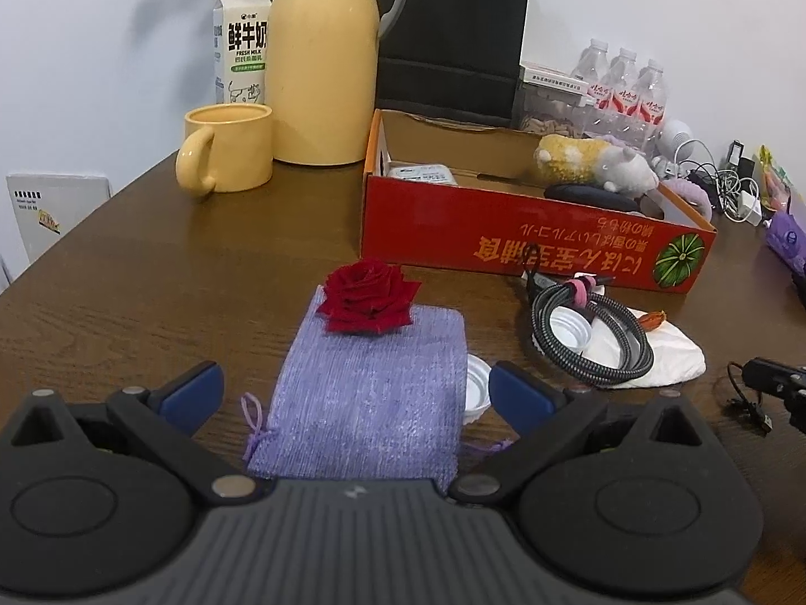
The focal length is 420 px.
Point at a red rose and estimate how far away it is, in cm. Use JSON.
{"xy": [370, 295], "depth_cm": 23.3}
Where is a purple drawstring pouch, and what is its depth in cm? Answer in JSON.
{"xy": [360, 406], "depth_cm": 19.0}
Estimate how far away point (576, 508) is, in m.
0.05
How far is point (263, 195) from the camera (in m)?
0.42
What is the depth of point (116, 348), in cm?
22.2
